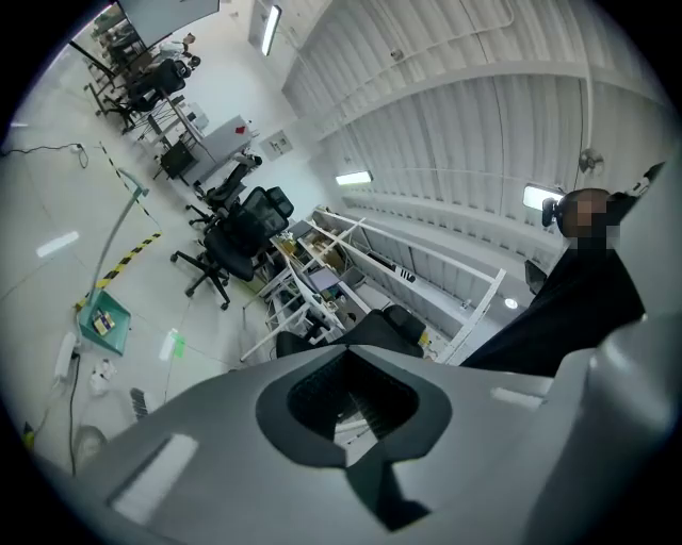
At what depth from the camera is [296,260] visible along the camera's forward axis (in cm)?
243.0

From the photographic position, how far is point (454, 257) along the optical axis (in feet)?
7.038

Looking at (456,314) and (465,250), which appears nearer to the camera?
(456,314)

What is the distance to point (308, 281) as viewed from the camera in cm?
150.1

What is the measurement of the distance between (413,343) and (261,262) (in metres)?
1.510

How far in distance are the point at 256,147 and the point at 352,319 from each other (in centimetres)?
414.4

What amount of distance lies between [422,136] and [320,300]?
234.3 centimetres

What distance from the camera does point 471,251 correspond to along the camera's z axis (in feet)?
6.317

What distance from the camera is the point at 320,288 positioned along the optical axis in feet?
4.869

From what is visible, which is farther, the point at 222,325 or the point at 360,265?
the point at 360,265

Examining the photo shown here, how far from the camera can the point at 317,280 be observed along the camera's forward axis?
1611mm

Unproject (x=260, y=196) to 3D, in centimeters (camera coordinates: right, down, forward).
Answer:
(-84.9, -76.4, 145.7)

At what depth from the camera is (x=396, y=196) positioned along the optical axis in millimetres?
2913

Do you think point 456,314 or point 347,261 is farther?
point 347,261

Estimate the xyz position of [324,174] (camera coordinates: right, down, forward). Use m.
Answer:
(-0.501, -2.559, 3.856)

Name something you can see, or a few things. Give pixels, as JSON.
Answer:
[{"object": "dustpan", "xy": [108, 320]}]

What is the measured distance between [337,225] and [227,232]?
236.9 cm

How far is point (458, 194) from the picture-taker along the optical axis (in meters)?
1.830
